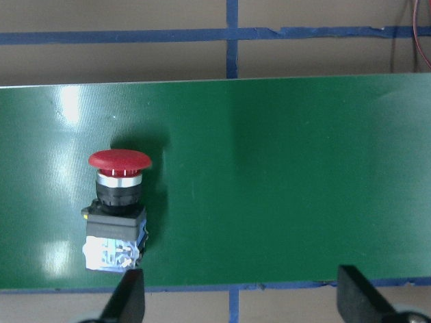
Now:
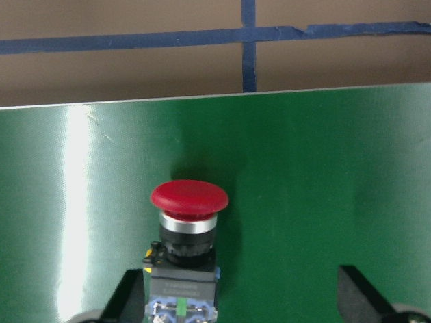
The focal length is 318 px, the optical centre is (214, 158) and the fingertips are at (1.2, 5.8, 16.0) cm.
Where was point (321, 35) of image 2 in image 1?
[291, 36]
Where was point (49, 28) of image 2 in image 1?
[66, 24]
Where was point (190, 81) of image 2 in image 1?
[182, 71]
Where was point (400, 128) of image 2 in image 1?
[341, 110]
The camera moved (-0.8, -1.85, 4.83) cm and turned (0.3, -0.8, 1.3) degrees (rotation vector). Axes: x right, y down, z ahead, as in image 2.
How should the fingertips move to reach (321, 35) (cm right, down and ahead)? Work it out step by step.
Match in image 1: (291, 36)
Lens distortion: small
With the camera's turn undone = (291, 36) rotated by (-0.3, 0.8, -1.3) degrees = (293, 36)
Disparity in x = 293 - 321 = -28 px
Pixels from centre = 293 - 214 = 79 px
Depth = (focal length * move right - pixels from centre * move ahead) / disparity = (318 * (-0.8) - 79 * 4.83) / (-28) = (-254.4 - 381.57) / (-28) = -635.97 / (-28) = 22.7 cm
Right of the camera = (x - centre x) * depth / focal length = (321 - 214) * 22.7 / 318 = 7.6 cm
Down from the camera = (y - centre y) * depth / focal length = (35 - 158) * 22.7 / 318 = -8.8 cm
Offset = (right, down, depth) - fingertips = (7.6, -8.8, 22.7) - (1.2, 5.8, 16.0) = (6.4, -14.6, 6.7) cm
Is that point where the fingertips would close? no
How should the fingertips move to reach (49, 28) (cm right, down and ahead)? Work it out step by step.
Match in image 1: (66, 24)
Lens distortion: small
With the camera's turn undone = (66, 24) rotated by (-0.3, 0.8, -1.3) degrees = (69, 30)
Disparity in x = 69 - 49 = 20 px
Pixels from centre = 69 - 214 = -145 px
Depth = (focal length * move right - pixels from centre * move ahead) / disparity = (318 * (-0.8) - (-145) * 4.83) / 20 = (-254.4 - (-700.35)) / 20 = 445.95 / 20 = 22.3 cm
Right of the camera = (x - centre x) * depth / focal length = (49 - 214) * 22.3 / 318 = -11.6 cm
Down from the camera = (y - centre y) * depth / focal length = (28 - 158) * 22.3 / 318 = -9.1 cm
Offset = (right, down, depth) - fingertips = (-11.6, -9.1, 22.3) - (1.2, 5.8, 16.0) = (-12.8, -14.9, 6.3) cm
Is that point where the fingertips would close? no
